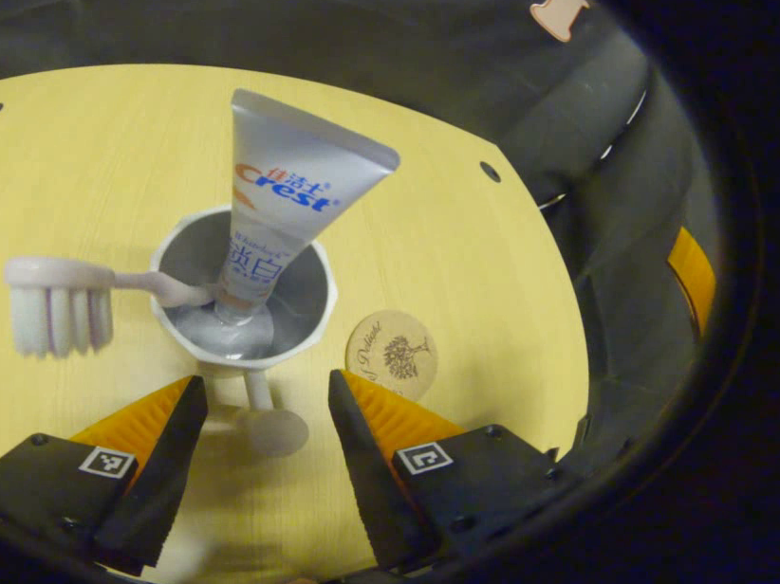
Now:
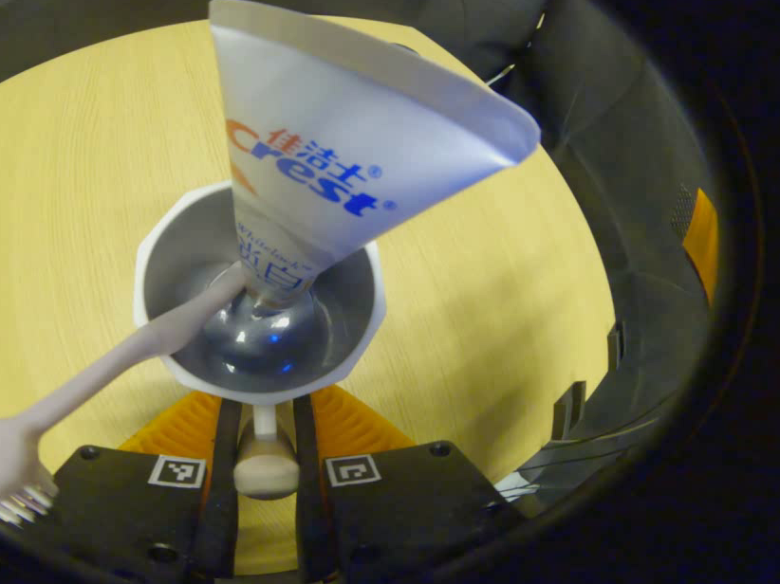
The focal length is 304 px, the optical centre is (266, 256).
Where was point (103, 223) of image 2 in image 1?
hidden
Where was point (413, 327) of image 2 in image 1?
[475, 386]
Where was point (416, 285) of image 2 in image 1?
[482, 355]
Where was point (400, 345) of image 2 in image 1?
[466, 398]
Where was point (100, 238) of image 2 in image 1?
hidden
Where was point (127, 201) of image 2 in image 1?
hidden
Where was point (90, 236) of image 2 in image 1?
hidden
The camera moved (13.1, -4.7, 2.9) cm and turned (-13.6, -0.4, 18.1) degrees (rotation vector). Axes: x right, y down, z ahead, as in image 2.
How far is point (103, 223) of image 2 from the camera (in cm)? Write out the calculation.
Match in image 1: hidden, so can't triangulate
Depth: about 21.8 cm
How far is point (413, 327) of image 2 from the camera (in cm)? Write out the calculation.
Match in image 1: (475, 386)
Lens distortion: too large to triangulate
Depth: about 23.2 cm
